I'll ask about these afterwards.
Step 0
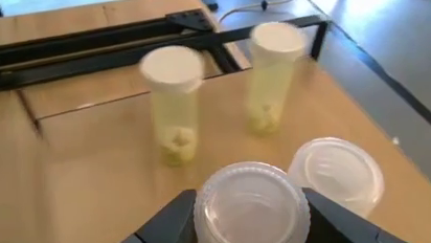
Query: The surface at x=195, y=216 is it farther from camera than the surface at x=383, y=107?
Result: No
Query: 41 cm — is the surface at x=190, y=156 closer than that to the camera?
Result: Yes
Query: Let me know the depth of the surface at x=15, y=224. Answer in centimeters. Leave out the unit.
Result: 31.3
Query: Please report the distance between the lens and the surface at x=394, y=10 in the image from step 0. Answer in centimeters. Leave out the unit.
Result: 246.7
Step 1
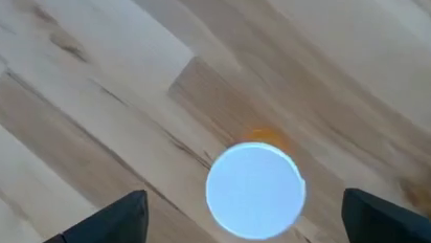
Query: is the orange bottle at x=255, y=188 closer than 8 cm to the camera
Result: No
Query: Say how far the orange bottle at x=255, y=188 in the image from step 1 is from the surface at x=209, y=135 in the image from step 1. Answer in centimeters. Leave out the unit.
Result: 7.6
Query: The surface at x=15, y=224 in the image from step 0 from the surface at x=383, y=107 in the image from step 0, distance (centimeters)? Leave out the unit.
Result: 179.5
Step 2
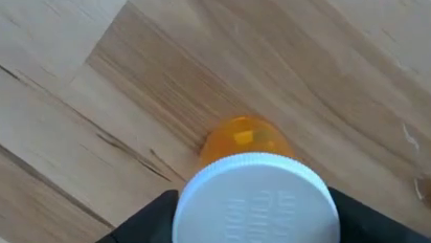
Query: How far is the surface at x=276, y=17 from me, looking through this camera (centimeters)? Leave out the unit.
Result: 13.6
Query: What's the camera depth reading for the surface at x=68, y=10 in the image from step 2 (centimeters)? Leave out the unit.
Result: 14.0
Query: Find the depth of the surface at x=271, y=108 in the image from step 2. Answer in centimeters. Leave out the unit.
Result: 14.5
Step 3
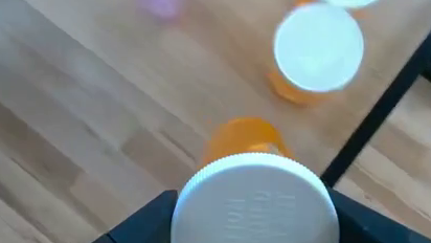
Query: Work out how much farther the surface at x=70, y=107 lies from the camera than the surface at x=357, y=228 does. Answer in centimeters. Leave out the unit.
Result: 32.1
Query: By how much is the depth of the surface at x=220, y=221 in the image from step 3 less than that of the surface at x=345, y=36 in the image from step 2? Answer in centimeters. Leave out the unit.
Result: 5.1
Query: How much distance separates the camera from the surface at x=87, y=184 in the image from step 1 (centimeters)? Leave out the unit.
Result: 24.3
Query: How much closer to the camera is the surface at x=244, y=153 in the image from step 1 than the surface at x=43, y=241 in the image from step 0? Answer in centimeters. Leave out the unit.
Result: 15.3
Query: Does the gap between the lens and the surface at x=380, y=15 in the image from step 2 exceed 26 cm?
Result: No
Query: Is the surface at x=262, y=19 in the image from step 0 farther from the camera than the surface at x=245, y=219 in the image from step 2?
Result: Yes
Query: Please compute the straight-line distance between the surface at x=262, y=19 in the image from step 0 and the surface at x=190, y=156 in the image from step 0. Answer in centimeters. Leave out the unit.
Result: 223.2
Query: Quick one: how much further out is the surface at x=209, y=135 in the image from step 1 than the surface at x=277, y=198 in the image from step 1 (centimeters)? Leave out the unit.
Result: 7.1
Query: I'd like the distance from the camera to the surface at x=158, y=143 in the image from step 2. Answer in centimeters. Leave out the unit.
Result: 15.1
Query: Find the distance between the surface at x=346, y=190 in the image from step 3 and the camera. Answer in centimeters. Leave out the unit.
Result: 37.1
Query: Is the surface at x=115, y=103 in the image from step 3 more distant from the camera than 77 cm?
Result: No
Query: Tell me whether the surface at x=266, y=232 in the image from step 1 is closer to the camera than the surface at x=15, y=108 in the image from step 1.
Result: Yes
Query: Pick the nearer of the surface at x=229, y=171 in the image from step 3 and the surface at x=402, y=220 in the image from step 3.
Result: surface at x=229, y=171 in the image from step 3
